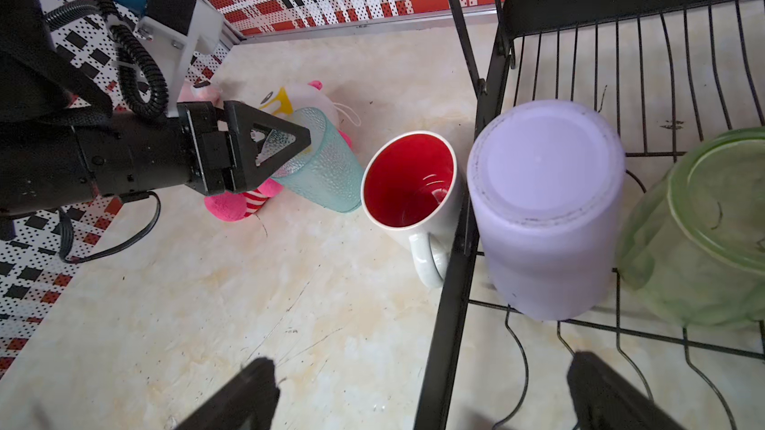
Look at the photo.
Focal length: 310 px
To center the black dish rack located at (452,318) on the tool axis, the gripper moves 0.02 metres right and 0.07 metres down.
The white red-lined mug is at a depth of 0.29 metres.
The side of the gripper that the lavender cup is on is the right.
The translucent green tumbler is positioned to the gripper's right.
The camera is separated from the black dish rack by 0.21 metres.
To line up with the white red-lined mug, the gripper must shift left.
